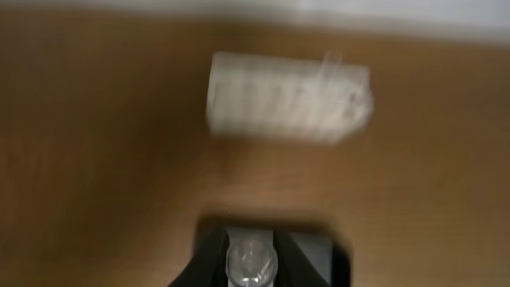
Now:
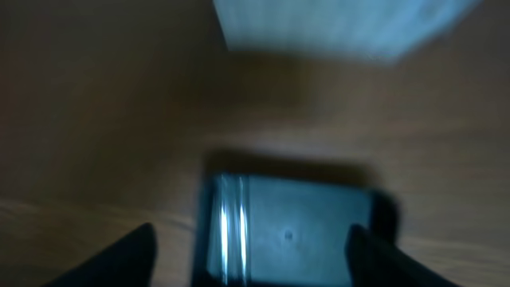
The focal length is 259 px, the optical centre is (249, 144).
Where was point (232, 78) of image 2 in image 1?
[218, 145]
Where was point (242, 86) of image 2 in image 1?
[227, 152]
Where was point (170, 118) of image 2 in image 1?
[165, 180]
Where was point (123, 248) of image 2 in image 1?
on the gripper
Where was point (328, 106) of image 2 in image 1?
[300, 167]
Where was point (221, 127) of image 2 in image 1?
[210, 188]
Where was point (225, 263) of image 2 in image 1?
out of view
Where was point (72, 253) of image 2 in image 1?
out of view
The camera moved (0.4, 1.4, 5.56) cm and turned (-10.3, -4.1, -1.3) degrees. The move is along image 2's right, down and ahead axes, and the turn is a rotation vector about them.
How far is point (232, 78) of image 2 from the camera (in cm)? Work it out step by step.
In image 1: (218, 145)
Lens distortion: small
Corrected for the turn = (218, 145) rotated by (10.3, 4.1, 1.3) degrees = (237, 98)
Disparity in y = 98 - 78 = 20 px
Pixels from centre = 98 - 144 = -46 px
Depth = (focal length × move down - pixels from centre × move ahead) / disparity = (259 × 1.4 - (-46) × 5.56) / 20 = (362.6 - (-255.76)) / 20 = 618.36 / 20 = 30.9 cm
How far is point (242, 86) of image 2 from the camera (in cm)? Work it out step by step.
In image 1: (227, 152)
Lens distortion: small
Corrected for the turn = (227, 152) rotated by (10.3, 4.1, 1.3) degrees = (246, 105)
Disparity in y = 105 - 86 = 19 px
Pixels from centre = 105 - 144 = -39 px
Depth = (focal length × move down - pixels from centre × move ahead) / disparity = (259 × 1.4 - (-39) × 5.56) / 19 = (362.6 - (-216.84)) / 19 = 579.44 / 19 = 30.5 cm
